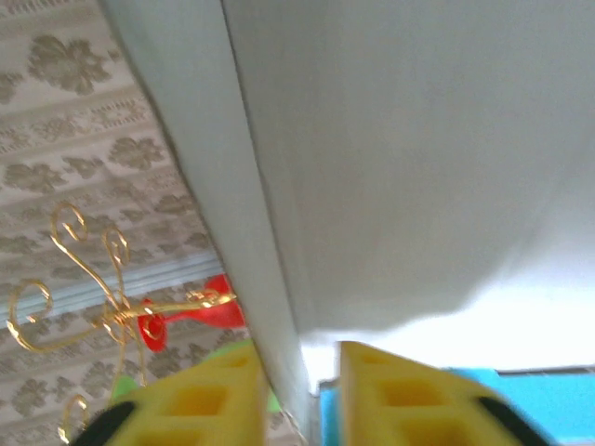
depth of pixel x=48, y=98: 376 millimetres
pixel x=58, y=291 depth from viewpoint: 761 millimetres
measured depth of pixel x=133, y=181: 524 millimetres
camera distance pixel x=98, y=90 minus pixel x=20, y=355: -363 millimetres
